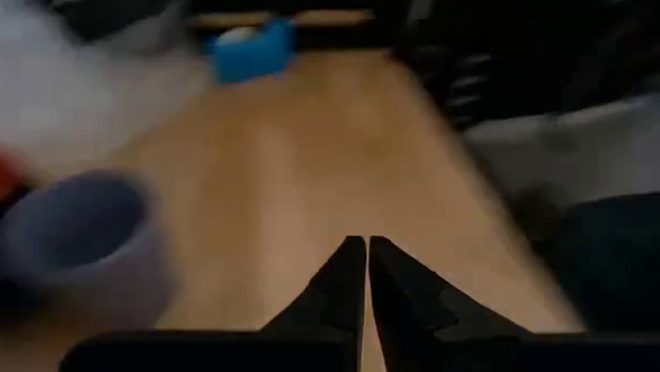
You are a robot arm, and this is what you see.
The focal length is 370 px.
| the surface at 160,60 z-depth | 566mm. |
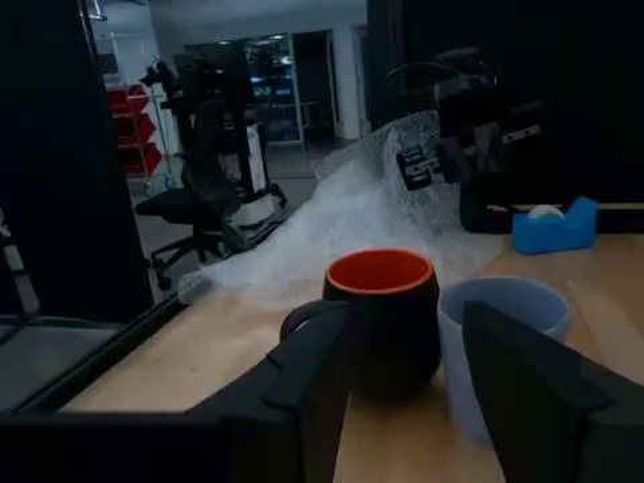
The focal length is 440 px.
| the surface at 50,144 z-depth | 1928mm. |
